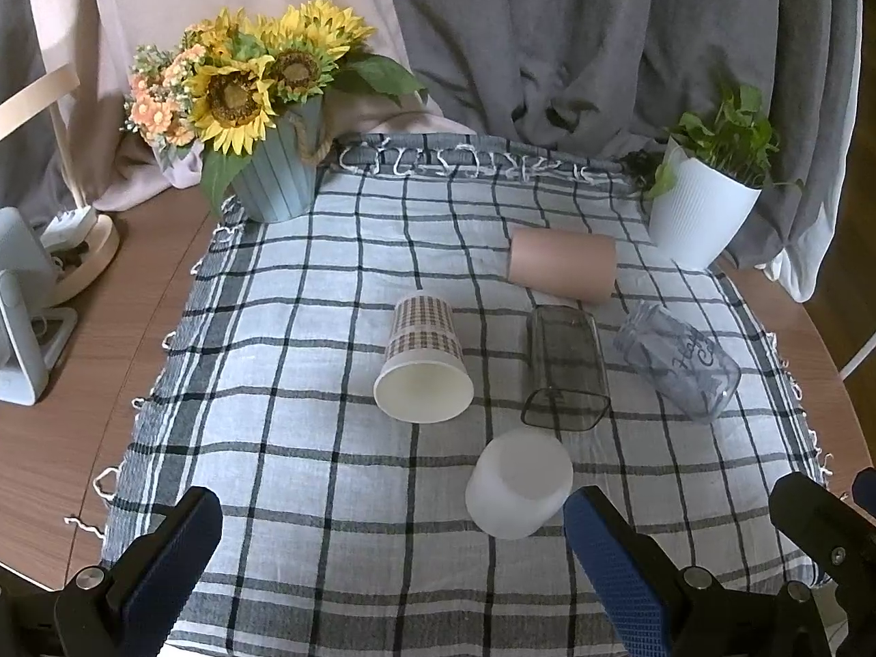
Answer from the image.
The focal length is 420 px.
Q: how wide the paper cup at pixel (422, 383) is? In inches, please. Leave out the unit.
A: 2.3
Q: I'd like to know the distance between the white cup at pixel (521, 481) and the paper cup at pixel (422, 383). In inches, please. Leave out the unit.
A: 4.0
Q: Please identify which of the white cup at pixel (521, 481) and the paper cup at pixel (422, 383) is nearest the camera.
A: white cup
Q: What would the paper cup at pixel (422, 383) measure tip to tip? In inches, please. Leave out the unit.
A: 3.9
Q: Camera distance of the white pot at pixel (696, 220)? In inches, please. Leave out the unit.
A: 15.6
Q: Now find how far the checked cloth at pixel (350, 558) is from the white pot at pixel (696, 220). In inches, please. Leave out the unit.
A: 20.8
